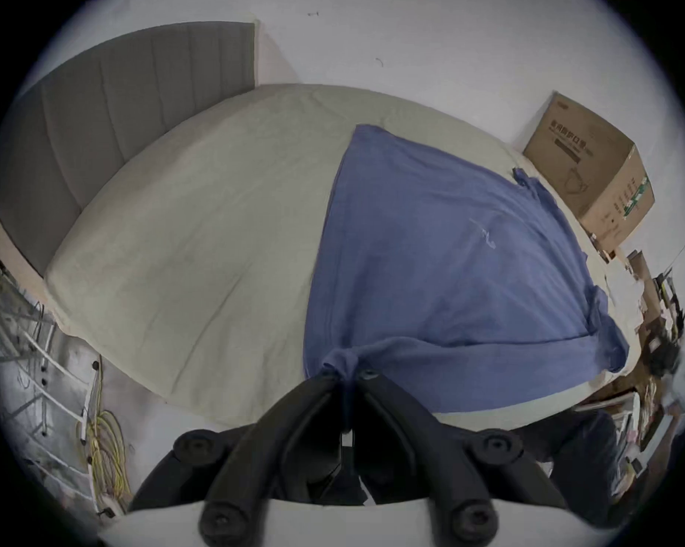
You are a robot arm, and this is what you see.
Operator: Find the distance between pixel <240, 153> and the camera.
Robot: 27.5 cm
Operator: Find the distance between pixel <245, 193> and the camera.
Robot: 22.0 cm
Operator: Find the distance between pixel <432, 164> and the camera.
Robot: 33.1 cm
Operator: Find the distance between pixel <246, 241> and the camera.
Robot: 18.3 cm
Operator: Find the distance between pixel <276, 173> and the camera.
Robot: 24.8 cm
